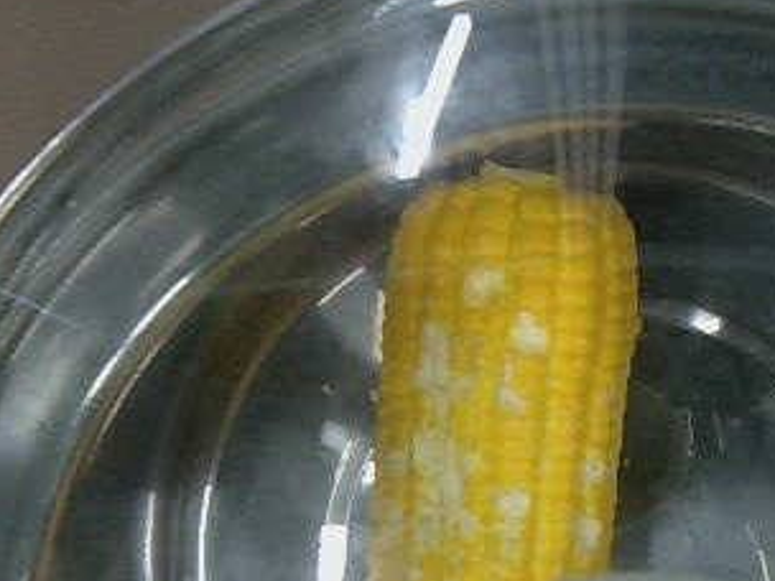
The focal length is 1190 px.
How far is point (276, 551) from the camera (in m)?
0.268
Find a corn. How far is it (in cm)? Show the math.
Position in the image: (508, 314)
Endpoints: (378, 450), (615, 463)
Size in pixels = √((615 - 378)² + (463 - 450)²) = 237 px
Actual size ≈ 4.6 cm
Distance from the camera = focal length × actual size / size in pixels = 1190 × 4.6 / 237 = 23.1 cm
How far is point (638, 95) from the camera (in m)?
0.204
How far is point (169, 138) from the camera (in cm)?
18.8
